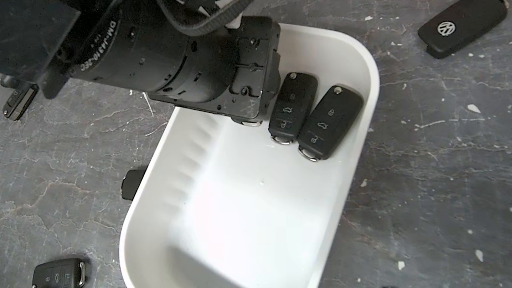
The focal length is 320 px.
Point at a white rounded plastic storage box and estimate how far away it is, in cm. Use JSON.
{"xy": [235, 213], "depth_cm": 30.9}
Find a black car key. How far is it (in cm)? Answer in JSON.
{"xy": [334, 114], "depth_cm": 28.6}
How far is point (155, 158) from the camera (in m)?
0.293
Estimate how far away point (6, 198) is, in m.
0.467
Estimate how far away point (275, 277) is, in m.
0.273
